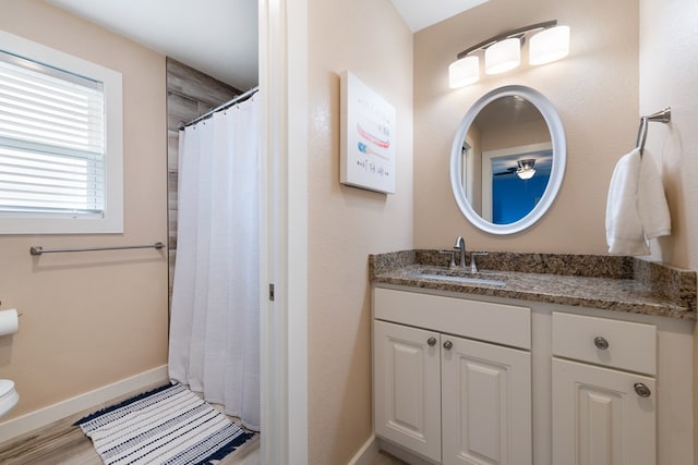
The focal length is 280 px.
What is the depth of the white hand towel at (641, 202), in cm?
98.3
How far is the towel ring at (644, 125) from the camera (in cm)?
97.3
